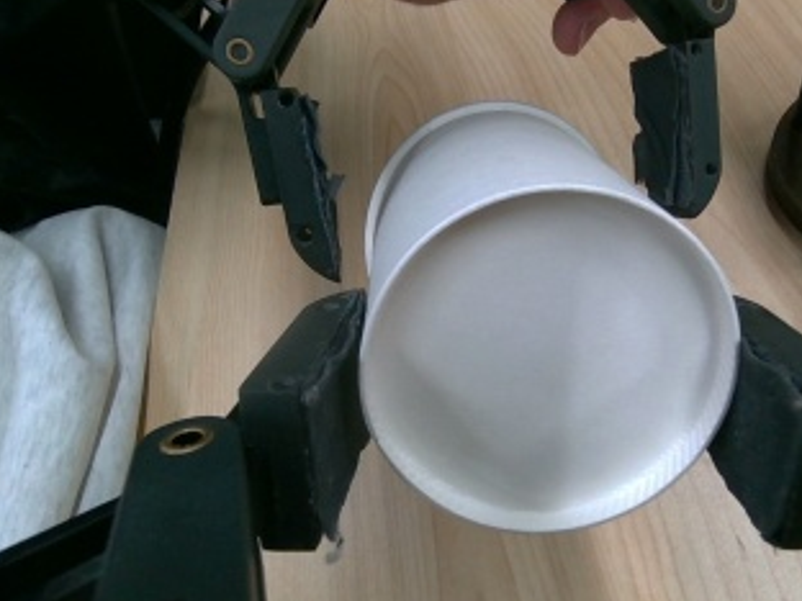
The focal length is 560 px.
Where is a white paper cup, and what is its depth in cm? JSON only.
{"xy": [553, 335], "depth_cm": 7.9}
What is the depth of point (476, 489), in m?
0.084
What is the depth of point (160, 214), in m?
0.312
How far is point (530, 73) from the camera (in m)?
0.299
